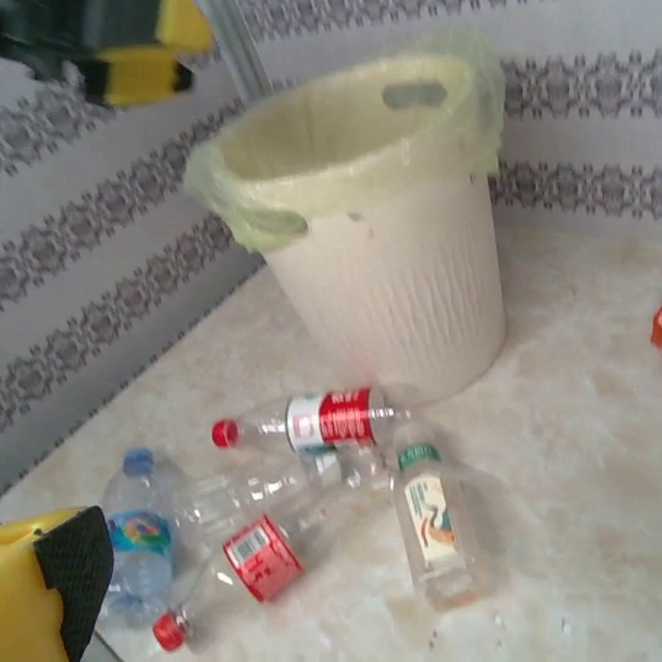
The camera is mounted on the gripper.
Depth estimate for the bin near (349, 176), please. (in inches)

17.2 inches.

Find the left/right offset of the bin near (349, 176) relative to the tips of the gripper. (in inches)

Left by 1.1 inches.

